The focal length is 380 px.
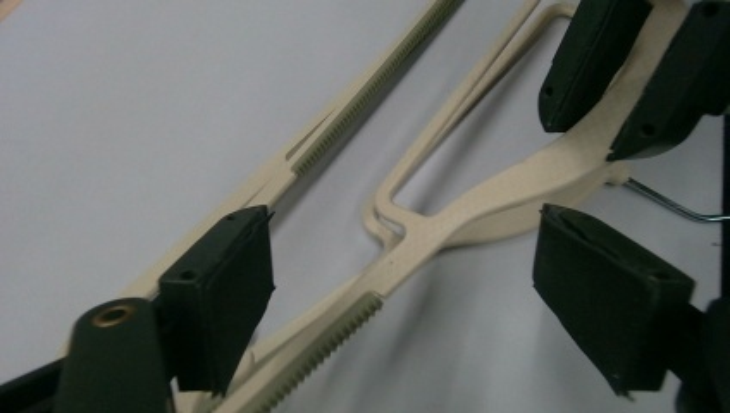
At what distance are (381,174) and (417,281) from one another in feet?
0.169

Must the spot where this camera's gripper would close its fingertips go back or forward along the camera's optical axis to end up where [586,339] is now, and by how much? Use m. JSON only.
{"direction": "back", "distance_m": 0.040}

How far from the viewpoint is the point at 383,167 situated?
170mm

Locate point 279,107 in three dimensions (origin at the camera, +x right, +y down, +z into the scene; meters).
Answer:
(-0.046, -0.053, 0.201)

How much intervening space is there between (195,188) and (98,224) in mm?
55

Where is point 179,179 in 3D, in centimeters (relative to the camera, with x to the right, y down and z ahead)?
(-9.7, -1.4, 19.4)

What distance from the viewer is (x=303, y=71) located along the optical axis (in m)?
0.210

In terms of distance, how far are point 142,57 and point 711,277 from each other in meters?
0.319

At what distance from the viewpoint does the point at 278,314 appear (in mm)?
150

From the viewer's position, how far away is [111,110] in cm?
23.1

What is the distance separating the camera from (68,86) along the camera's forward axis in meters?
0.253

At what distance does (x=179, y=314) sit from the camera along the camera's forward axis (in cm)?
6.9

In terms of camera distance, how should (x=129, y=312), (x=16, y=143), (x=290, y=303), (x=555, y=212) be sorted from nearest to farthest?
1. (x=129, y=312)
2. (x=555, y=212)
3. (x=290, y=303)
4. (x=16, y=143)

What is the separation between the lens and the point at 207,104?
0.705ft

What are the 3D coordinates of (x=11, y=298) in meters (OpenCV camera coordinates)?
(-0.174, 0.045, 0.183)

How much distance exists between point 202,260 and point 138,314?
1.4 cm

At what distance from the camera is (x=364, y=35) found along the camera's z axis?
0.212 metres

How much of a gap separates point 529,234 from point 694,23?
0.259 feet

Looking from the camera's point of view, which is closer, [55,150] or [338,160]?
[338,160]

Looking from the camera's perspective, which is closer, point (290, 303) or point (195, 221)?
point (290, 303)

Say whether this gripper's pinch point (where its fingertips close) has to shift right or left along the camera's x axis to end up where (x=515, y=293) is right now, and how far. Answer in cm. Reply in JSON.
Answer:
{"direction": "right", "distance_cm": 4.4}

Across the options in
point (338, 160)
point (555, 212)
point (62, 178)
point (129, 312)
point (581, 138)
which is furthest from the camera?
point (62, 178)

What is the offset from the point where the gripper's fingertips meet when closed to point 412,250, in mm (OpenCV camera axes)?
(5, 6, 4)

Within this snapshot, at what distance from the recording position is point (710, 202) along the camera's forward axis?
0.435ft

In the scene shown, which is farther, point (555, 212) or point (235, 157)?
point (235, 157)

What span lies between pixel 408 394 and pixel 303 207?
0.289 feet

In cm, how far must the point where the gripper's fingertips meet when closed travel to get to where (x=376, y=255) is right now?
4.0
